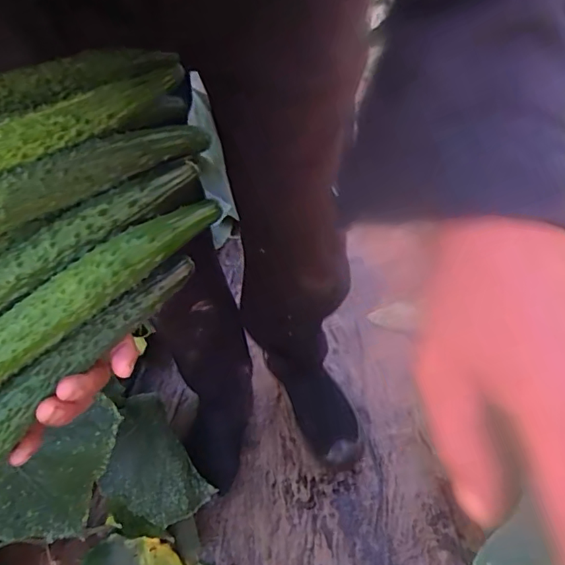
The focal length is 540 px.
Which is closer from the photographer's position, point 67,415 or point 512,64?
point 512,64

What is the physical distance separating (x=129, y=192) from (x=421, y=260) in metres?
0.971

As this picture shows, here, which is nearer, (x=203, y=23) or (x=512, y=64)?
(x=512, y=64)

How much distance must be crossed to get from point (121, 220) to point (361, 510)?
0.725 metres

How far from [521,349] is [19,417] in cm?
28.8

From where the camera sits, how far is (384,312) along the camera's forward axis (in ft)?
3.942

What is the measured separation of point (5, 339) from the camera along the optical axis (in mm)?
314

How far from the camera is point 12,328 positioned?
316 millimetres

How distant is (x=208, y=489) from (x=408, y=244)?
712mm

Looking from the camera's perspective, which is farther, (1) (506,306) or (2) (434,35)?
(2) (434,35)

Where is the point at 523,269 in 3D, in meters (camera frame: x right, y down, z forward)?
(0.104, -0.005, 0.246)

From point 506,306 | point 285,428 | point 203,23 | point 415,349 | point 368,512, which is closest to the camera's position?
point 506,306

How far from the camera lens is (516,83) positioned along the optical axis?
269 mm

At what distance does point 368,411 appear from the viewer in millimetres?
1023

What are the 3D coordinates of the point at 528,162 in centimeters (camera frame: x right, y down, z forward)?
(11.1, -5.4, 26.0)

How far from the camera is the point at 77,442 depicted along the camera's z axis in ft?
2.137

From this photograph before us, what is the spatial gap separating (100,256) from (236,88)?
268mm

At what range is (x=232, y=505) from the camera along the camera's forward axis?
2.992ft

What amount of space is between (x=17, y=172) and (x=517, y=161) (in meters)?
0.278

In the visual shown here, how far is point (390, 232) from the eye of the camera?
126.9 centimetres

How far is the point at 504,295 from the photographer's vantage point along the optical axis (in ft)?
0.808

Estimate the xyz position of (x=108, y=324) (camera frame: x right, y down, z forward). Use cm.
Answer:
(-11.6, 2.8, 34.8)

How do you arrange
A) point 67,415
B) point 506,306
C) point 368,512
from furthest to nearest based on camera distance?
point 368,512 > point 67,415 > point 506,306
